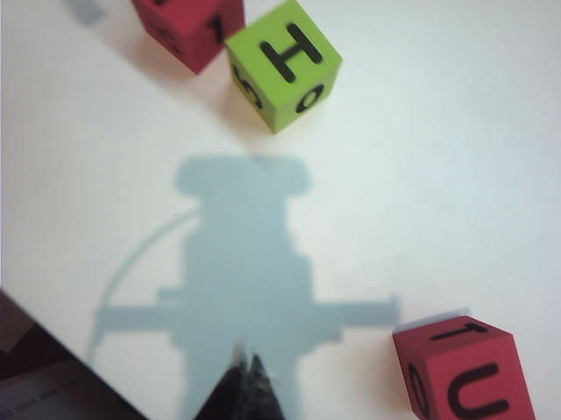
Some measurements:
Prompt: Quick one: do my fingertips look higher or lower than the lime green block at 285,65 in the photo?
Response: Lower

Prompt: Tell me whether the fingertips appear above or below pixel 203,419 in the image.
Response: Above

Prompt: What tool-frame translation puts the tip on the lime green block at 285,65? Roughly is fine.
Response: Right: 0 cm, up: 3 cm, forward: 18 cm

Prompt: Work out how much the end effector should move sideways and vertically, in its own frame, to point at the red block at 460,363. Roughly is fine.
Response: Right: 10 cm, down: 10 cm

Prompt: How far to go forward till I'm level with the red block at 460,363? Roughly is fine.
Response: Roughly 8 cm

